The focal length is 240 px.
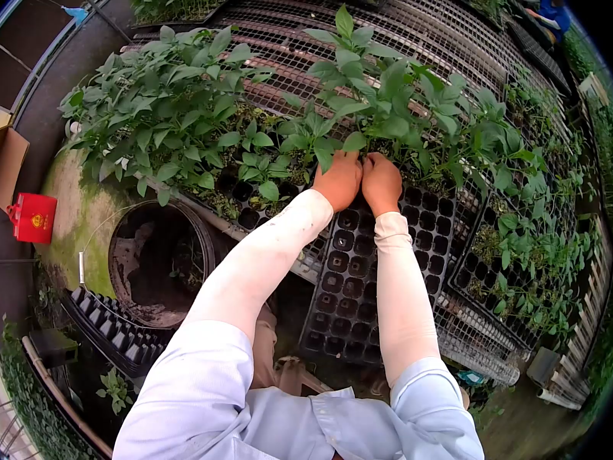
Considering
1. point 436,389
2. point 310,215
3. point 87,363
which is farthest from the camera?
point 87,363

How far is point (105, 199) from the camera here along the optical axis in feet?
2.78

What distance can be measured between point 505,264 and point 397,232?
244 mm

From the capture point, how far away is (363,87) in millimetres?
262

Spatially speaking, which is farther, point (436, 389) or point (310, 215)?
point (310, 215)

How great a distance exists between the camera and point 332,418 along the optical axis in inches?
7.83

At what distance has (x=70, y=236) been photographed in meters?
0.86

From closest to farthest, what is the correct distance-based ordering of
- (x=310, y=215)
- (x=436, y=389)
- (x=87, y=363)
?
(x=436, y=389) < (x=310, y=215) < (x=87, y=363)

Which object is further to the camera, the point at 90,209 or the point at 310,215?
the point at 90,209

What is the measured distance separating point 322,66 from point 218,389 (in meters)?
0.42

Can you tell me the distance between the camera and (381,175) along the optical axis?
39.0 cm

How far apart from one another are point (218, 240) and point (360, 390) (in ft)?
2.52

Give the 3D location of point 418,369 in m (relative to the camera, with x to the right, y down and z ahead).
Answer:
(0.142, 0.167, 0.228)

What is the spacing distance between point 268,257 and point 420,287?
0.24 meters

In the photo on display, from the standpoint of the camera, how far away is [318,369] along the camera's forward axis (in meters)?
0.76

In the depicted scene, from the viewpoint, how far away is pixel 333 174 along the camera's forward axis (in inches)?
15.65

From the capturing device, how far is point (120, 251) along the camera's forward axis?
0.49 metres

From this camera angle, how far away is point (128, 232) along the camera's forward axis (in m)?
0.50

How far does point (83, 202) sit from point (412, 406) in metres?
1.59

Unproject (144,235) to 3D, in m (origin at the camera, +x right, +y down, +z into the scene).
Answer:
(-0.469, 0.013, 0.572)

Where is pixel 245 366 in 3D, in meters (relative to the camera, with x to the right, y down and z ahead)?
(-0.057, 0.130, 0.193)

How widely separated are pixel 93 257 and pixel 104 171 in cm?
49.2
